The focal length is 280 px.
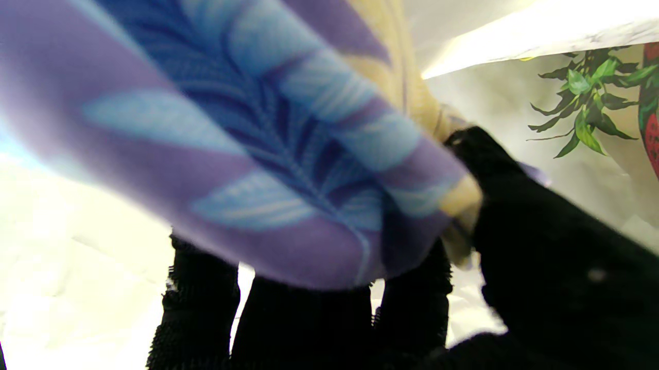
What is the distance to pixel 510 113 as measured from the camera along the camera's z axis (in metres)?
0.742

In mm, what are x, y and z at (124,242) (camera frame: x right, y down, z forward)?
(-381, 105, 536)

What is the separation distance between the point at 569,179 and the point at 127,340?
110.8 cm

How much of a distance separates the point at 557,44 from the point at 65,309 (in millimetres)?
998

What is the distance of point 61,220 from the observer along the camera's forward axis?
532 mm

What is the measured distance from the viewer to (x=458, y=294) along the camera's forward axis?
0.707m

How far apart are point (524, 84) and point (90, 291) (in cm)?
108.5

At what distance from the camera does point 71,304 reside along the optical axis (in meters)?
0.527

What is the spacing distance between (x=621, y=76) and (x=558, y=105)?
7.00 inches

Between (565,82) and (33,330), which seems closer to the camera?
(33,330)

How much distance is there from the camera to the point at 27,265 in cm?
52.7

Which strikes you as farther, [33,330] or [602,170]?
[602,170]

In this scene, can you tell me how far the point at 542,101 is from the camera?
733 millimetres

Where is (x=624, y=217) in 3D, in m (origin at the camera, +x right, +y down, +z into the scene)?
(0.784, 0.076, 0.717)

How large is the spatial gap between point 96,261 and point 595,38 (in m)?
0.971

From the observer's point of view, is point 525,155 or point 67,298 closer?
point 67,298

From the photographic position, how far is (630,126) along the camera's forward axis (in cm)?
74.8

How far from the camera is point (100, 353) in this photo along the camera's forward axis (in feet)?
1.738

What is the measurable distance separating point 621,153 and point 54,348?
4.557 feet

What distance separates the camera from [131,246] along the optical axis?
0.536 metres

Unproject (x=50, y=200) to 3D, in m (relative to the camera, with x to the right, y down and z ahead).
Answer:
(-0.524, 0.025, 0.533)
